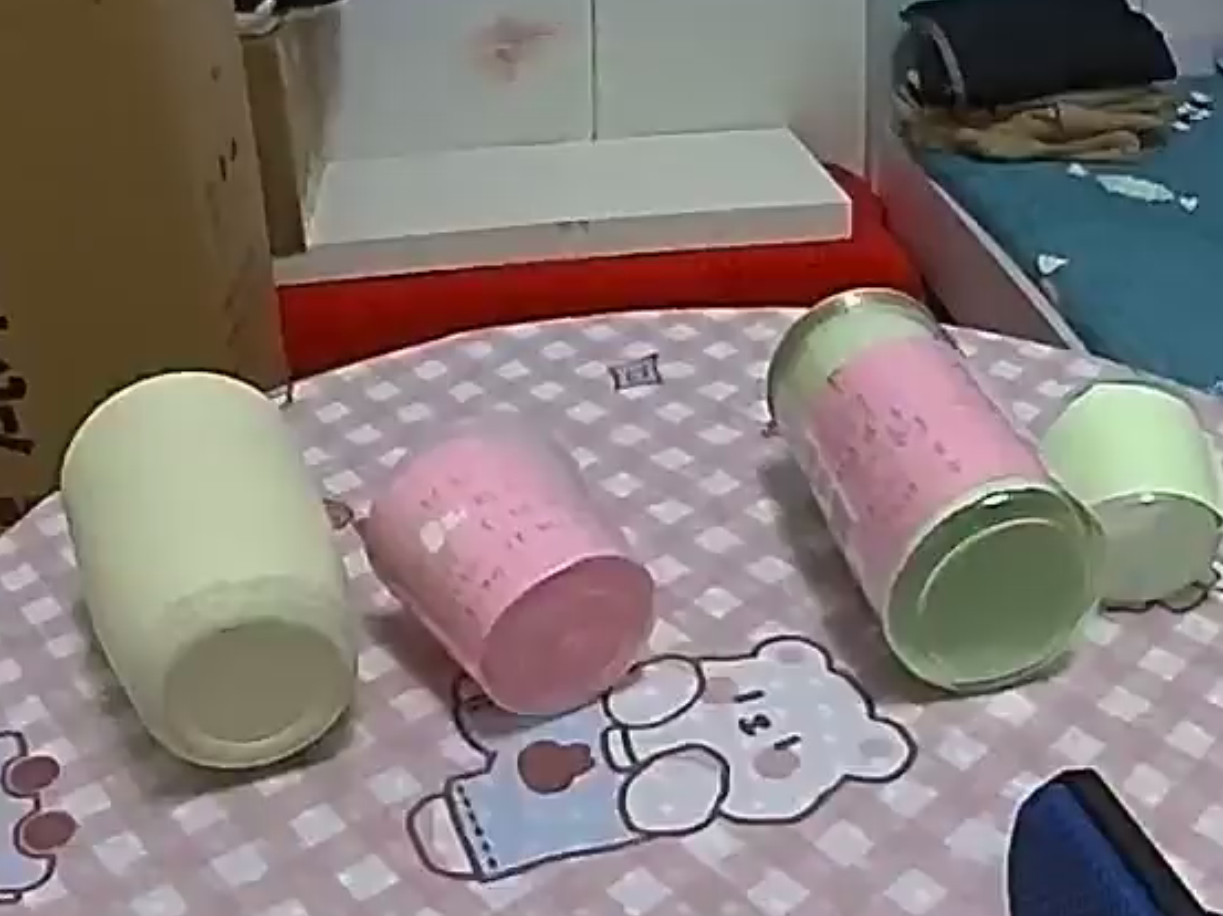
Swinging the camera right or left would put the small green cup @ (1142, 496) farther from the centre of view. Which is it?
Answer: left
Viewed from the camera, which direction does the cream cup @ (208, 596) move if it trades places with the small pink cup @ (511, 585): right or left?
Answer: right
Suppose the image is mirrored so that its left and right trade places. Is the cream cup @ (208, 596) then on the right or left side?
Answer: right
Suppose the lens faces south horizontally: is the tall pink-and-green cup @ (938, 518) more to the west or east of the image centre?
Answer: west
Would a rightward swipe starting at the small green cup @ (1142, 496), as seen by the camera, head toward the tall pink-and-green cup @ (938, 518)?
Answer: no
